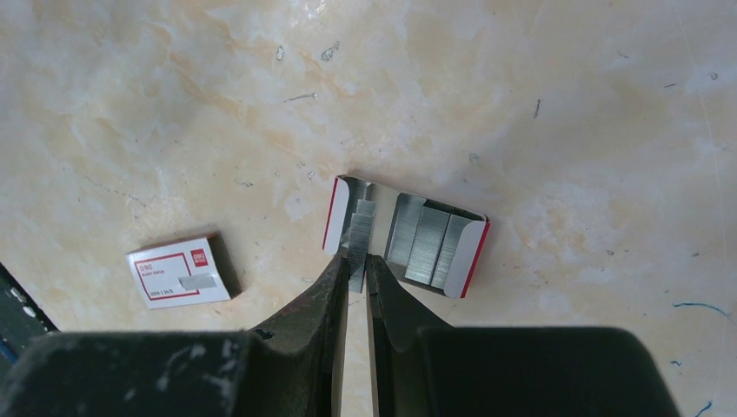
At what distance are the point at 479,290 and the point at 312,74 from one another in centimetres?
12.7

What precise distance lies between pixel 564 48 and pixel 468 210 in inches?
2.87

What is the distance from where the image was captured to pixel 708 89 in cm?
13.0

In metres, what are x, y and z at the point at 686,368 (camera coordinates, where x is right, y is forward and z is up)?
(0.135, 0.158, -0.067)

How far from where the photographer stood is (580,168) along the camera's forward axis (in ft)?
0.489

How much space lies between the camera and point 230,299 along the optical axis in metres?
0.214

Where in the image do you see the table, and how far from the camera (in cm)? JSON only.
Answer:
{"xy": [539, 104], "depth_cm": 14.7}

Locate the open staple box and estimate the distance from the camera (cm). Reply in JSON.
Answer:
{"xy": [473, 261], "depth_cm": 16.7}

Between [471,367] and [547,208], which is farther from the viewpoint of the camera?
[547,208]

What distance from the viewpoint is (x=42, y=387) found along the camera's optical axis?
0.030 metres

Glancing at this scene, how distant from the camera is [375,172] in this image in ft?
0.579

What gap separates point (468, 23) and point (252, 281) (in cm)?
17.2

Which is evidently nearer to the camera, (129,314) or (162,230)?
(162,230)

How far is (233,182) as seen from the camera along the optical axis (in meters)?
0.203

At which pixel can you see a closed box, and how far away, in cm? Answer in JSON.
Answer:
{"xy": [182, 271], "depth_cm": 21.8}

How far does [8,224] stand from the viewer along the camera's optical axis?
0.278 meters

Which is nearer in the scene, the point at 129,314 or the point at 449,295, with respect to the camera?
the point at 449,295

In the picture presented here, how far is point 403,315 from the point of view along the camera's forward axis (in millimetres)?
85

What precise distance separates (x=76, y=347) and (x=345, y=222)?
14.6 centimetres

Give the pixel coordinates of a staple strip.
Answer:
(361, 228)

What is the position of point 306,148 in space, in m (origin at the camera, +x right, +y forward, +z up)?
(-0.031, 0.184, 0.030)
